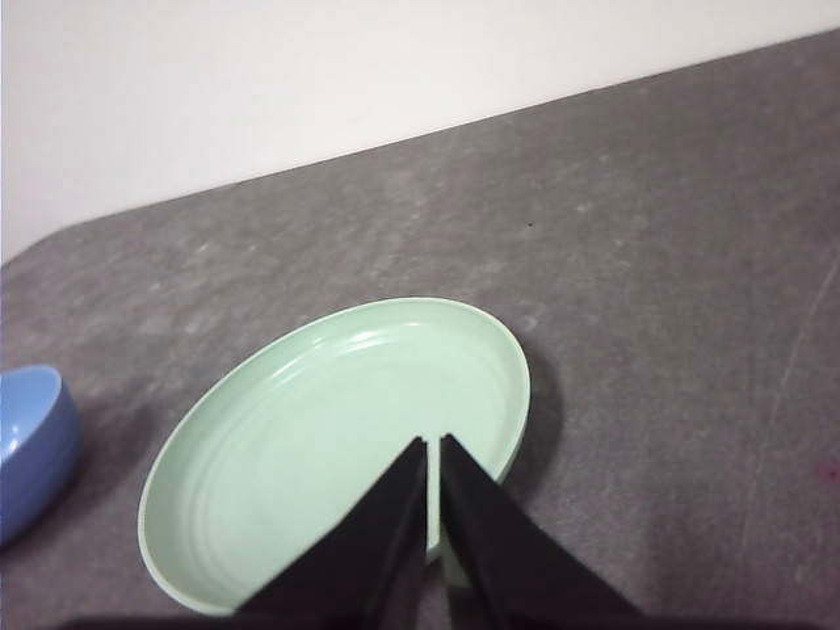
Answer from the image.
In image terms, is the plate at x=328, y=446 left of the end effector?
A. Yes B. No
A. Yes
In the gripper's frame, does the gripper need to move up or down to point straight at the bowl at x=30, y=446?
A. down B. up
A. down
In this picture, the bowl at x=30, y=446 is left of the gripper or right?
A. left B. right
A. left
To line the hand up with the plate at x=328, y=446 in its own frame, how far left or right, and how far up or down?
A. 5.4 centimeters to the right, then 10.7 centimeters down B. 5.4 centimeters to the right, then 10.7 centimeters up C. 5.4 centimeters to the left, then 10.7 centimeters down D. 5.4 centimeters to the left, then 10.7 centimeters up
C. 5.4 centimeters to the left, then 10.7 centimeters down
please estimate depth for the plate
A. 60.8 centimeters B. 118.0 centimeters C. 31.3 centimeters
C. 31.3 centimeters
